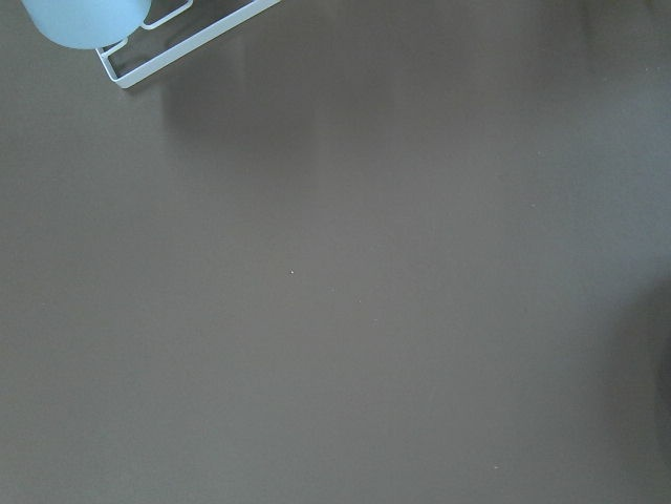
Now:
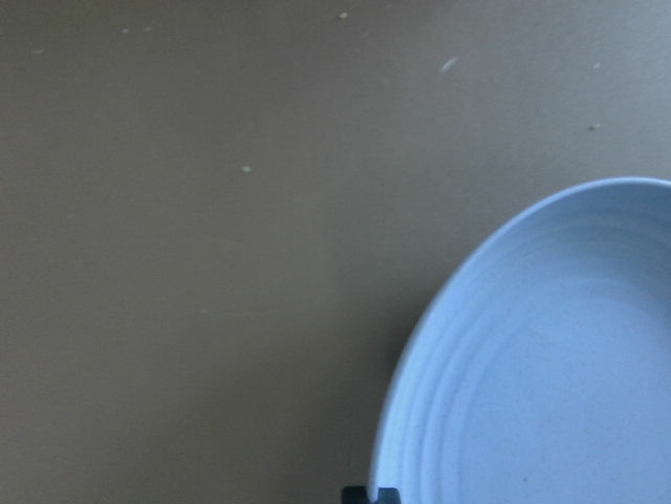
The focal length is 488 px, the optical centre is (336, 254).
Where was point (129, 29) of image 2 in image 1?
[652, 66]
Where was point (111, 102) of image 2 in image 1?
[641, 103]
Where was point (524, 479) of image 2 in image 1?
out of view
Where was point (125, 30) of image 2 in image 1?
[650, 66]
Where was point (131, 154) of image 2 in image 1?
[650, 130]
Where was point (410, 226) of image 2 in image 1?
out of view
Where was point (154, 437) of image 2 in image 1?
[653, 277]
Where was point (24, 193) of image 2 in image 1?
[596, 147]
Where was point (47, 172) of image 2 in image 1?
[608, 137]
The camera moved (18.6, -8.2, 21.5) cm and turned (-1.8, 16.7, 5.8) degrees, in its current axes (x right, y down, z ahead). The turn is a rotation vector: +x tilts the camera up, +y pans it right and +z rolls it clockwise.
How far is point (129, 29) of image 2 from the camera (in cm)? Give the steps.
Match in image 1: (652, 66)
Lens distortion: small
Without the rotation = (652, 66) rotated by (1.8, -16.7, -5.8) degrees = (463, 51)
Parallax in x = 463 − 129 = 334 px
Pixels from centre = 463 − 336 = 127 px
Depth = (focal length × move right − pixels from centre × move ahead) ÷ parallax = (488 × 18.6 − 127 × 21.5) ÷ 334 = (9076.8 − 2730.5) ÷ 334 = 6346.3 ÷ 334 = 19.0 cm
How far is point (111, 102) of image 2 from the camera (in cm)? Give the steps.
Match in image 1: (641, 103)
Lens distortion: small
Without the rotation = (641, 103) rotated by (1.8, -16.7, -5.8) degrees = (457, 85)
Parallax in x = 457 − 111 = 346 px
Pixels from centre = 457 − 336 = 121 px
Depth = (focal length × move right − pixels from centre × move ahead) ÷ parallax = (488 × 18.6 − 121 × 21.5) ÷ 346 = (9076.8 − 2601.5) ÷ 346 = 6475.3 ÷ 346 = 18.7 cm
